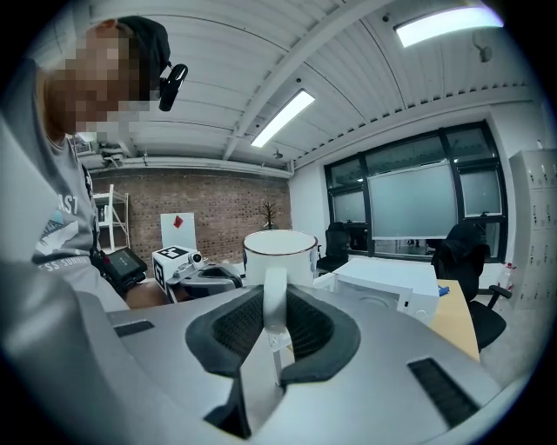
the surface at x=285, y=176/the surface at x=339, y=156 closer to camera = surface at x=339, y=156
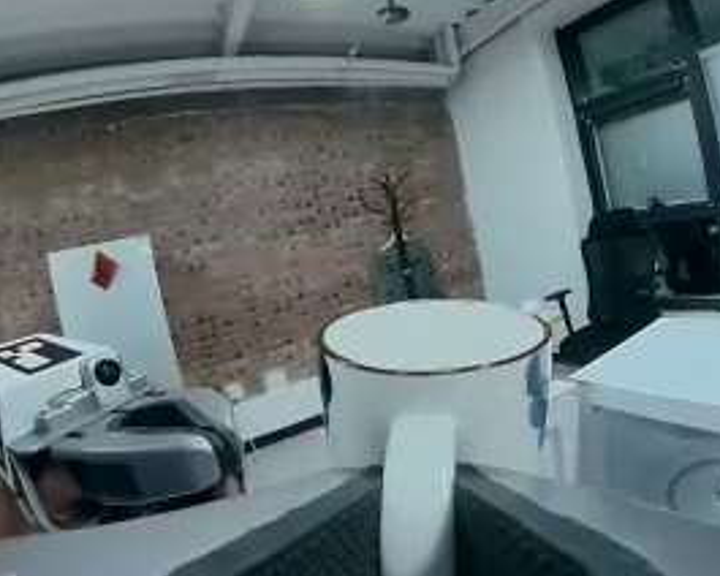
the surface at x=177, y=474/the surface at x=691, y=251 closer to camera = surface at x=177, y=474
